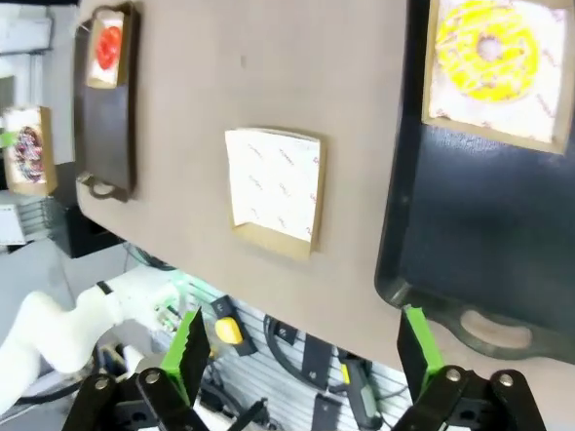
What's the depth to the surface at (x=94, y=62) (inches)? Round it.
About 24 in.
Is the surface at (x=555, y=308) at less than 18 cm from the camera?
No.
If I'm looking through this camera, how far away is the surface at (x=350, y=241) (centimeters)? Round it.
About 41 cm.
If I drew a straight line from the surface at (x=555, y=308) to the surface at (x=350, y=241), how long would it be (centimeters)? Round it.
About 25 cm.
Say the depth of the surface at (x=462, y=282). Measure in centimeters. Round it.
About 33 cm.
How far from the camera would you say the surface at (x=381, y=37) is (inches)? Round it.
About 13 in.
